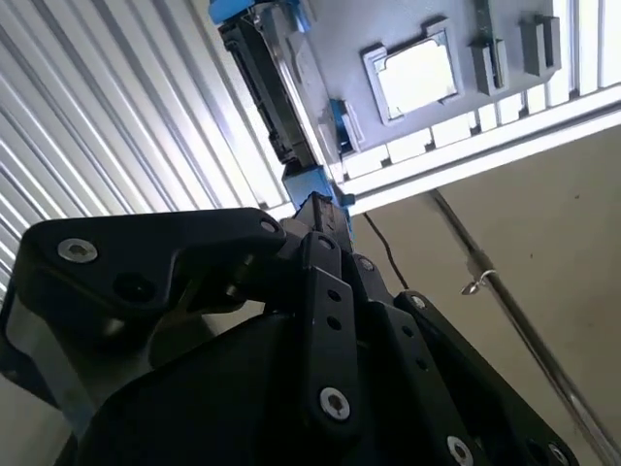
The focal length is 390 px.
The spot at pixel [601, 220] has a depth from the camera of 123 cm.
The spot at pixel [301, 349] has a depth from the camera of 8 cm.
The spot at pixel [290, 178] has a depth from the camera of 18 cm.
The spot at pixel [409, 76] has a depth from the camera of 29 cm.
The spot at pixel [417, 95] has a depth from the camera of 29 cm.
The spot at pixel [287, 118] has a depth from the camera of 17 cm.
